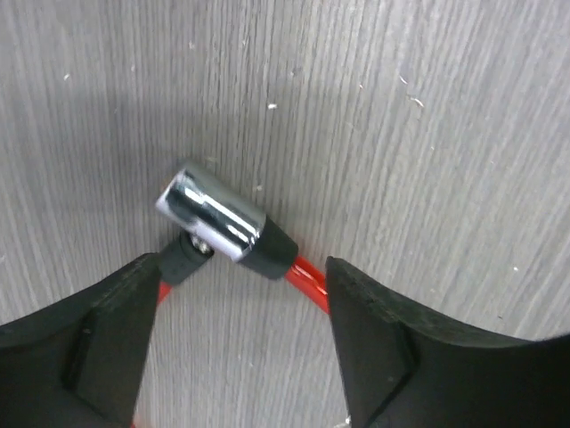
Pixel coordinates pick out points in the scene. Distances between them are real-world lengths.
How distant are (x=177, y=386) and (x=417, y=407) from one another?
0.591 ft

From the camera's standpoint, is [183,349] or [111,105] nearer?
[111,105]

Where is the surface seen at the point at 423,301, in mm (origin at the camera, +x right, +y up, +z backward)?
(69, -44, -200)

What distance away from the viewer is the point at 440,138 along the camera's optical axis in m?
0.160

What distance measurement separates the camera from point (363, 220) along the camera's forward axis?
0.176 metres

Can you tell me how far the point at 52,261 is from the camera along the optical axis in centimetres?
17.4

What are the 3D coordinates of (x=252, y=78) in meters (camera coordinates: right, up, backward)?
(-0.012, 0.050, -0.143)

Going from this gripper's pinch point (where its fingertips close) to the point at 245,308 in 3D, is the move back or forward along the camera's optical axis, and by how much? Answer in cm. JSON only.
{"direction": "forward", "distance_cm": 4.6}

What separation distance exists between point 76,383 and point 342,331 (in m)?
0.083

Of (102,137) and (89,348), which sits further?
(102,137)

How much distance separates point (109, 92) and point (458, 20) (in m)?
0.129

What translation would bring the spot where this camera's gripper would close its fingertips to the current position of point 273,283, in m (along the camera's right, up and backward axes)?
(0.012, -0.015, -0.040)

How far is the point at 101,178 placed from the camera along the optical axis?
0.513ft

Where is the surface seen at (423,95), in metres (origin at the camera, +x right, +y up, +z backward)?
(0.052, 0.045, -0.152)

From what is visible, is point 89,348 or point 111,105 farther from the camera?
point 111,105

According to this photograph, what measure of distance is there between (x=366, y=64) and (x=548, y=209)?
10.6cm

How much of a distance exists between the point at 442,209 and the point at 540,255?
0.058 m

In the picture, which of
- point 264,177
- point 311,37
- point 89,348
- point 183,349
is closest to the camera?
point 89,348

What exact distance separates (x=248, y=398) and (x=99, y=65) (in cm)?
19.4

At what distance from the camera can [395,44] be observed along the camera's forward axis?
142mm

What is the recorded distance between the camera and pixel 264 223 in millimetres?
155

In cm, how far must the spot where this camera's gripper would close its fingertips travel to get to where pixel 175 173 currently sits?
4.7

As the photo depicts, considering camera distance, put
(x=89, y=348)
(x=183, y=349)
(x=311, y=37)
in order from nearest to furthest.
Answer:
(x=89, y=348), (x=311, y=37), (x=183, y=349)

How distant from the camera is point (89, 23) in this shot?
12.9 centimetres

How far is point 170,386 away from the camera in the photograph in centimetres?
21.9

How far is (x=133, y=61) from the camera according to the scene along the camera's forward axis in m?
0.137

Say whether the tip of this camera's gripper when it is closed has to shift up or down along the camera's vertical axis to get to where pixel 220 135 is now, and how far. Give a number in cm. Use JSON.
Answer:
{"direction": "up", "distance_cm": 5.0}
